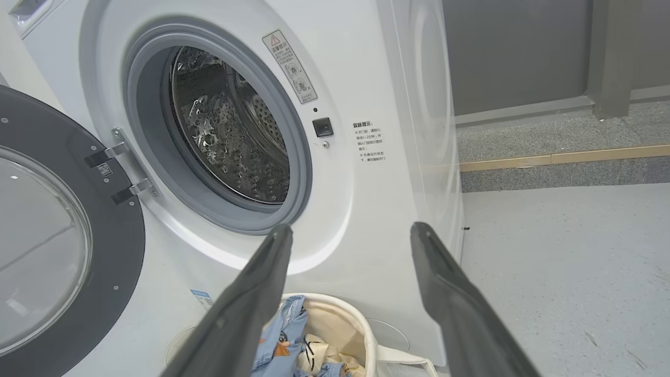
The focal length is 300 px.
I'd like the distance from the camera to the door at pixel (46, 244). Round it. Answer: Its depth is about 18 in.
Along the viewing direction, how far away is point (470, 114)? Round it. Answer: I'd estimate 46 in.
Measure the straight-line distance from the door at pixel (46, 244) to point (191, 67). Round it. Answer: It's about 15 in.
